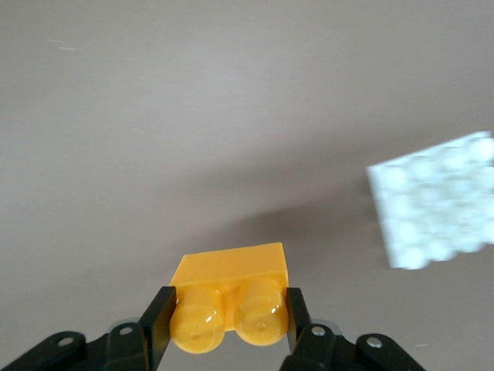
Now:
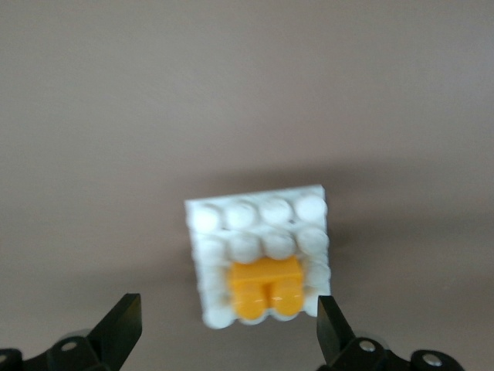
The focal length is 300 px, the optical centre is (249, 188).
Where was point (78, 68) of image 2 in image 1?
[265, 71]
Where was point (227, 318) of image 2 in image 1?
[420, 258]
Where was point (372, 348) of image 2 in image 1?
on the gripper
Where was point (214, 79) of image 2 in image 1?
[381, 57]
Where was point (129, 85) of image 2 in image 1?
[309, 77]
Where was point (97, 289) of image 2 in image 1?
[298, 258]
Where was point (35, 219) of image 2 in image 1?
[241, 208]
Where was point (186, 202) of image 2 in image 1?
[366, 168]
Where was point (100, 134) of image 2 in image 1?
[289, 123]
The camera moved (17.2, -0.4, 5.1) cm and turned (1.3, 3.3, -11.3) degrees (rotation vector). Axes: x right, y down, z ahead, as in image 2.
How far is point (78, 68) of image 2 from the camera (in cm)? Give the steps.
Match in image 1: (265, 71)
Lens distortion: small
Corrected for the turn = (265, 71) rotated by (-1.3, -3.3, 11.3) degrees = (269, 83)
Shift in x = 269 − 78 = 191 px
Pixels from centre = 269 − 249 = 20 px
Depth = (focal length × move right − pixels from centre × move ahead) ÷ shift = (300 × 17.2 − 20 × 5.1) ÷ 191 = (5160 − 102) ÷ 191 = 5058 ÷ 191 = 26.5 cm
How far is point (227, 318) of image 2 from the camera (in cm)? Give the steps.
Match in image 1: (420, 258)
Lens distortion: small
Corrected for the turn = (420, 258) rotated by (-1.3, -3.3, 11.3) degrees = (382, 293)
Shift in x = 382 − 227 = 155 px
Pixels from centre = 382 − 249 = 133 px
Depth = (focal length × move right − pixels from centre × move ahead) ÷ shift = (300 × 17.2 − 133 × 5.1) ÷ 155 = (5160 − 678.3) ÷ 155 = 4481.7 ÷ 155 = 28.9 cm
